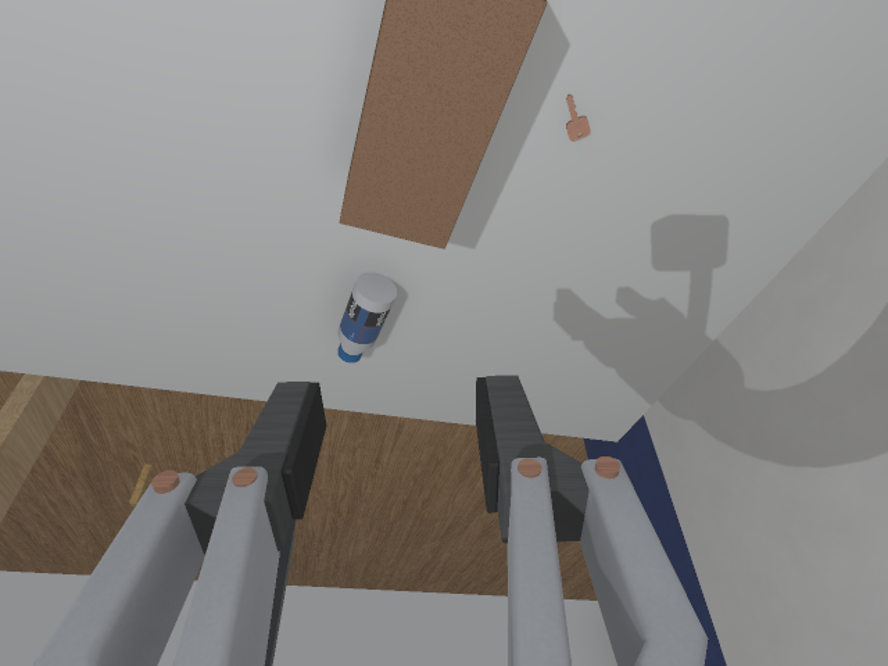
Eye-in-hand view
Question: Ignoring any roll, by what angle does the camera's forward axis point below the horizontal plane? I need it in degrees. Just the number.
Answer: 42

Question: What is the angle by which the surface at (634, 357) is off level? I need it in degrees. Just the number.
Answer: 0

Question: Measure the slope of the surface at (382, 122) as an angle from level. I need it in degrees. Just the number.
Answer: 0

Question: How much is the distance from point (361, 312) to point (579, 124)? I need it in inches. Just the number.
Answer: 11.1

